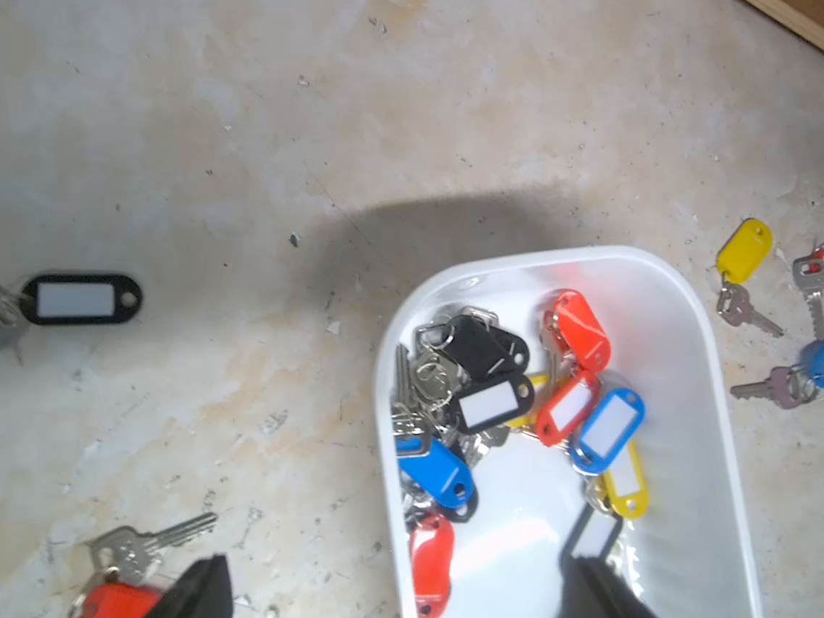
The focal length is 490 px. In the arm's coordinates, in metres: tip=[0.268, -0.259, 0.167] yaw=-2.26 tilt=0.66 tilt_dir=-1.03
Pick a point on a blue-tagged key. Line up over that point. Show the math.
Blue-tagged key: pixel (606, 432)
Where the gripper would land: (336, 460)
Offset right in the picture ≈ 0.143 m
Offset up in the picture ≈ 0.010 m
Picture right, in the arm's axes = (cos(yaw), sin(yaw)) = (cos(-2.26), sin(-2.26)) = (-0.636, -0.772)
Picture up, in the arm's axes = (-sin(yaw), cos(yaw)) = (0.772, -0.636)
Move = offset right × picture right + offset up × picture up = 0.143 × (-0.636, -0.772) + 0.010 × (0.772, -0.636) = (-0.083, -0.117) m
Target = tip + move = (0.268, -0.259) + (-0.083, -0.117) = (0.185, -0.376) m
Distance to move = √((-0.083)² + (-0.117)²) = 0.143 m
Lined up before the move (within 0.02 m)? 0.143 ≥ 0.02, so no
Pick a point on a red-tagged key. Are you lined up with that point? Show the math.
Red-tagged key: pixel (572, 323)
Where the gripper would land: (336, 460)
Offset right in the picture ≈ 0.125 m
Offset up in the picture ≈ 0.065 m
Picture right, in the arm's axes = (cos(yaw), sin(yaw)) = (cos(-2.26), sin(-2.26)) = (-0.636, -0.772)
Picture up, in the arm's axes = (-sin(yaw), cos(yaw)) = (0.772, -0.636)
Move = offset right × picture right + offset up × picture up = 0.125 × (-0.636, -0.772) + 0.065 × (0.772, -0.636) = (-0.029, -0.138) m
Target = tip + move = (0.268, -0.259) + (-0.029, -0.138) = (0.239, -0.397) m
Distance to move = √((-0.029)² + (-0.138)²) = 0.141 m
Lined up (within 0.02 m)? 0.141 ≥ 0.02, so no
